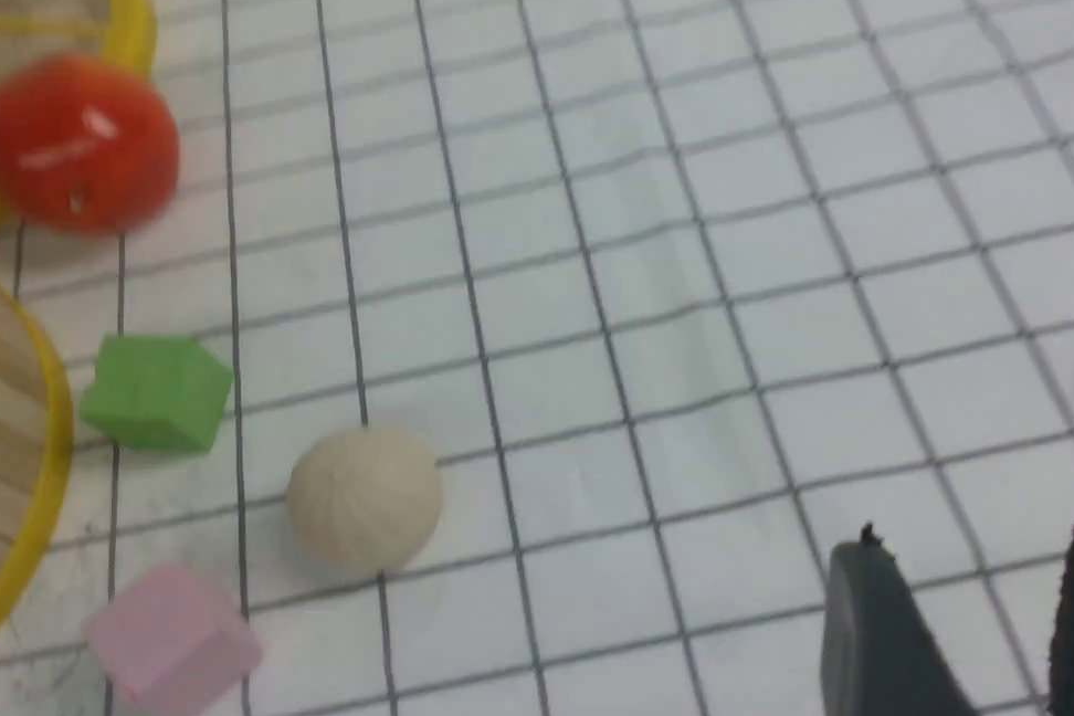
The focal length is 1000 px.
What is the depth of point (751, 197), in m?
0.397
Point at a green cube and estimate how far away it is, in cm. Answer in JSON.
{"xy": [157, 393], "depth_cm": 35.3}
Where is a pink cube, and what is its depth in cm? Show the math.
Location: (172, 640)
Edges: (128, 588), (214, 700)
Size in the image = sqrt((214 - 128)**2 + (700 - 588)**2) = 141 px
Actual size ~ 4.6 cm
Depth = focal length * actual size / size in the image = 1000 * 4.6 / 141 = 32.6 cm
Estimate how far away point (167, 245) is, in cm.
42.9
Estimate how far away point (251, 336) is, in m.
0.400
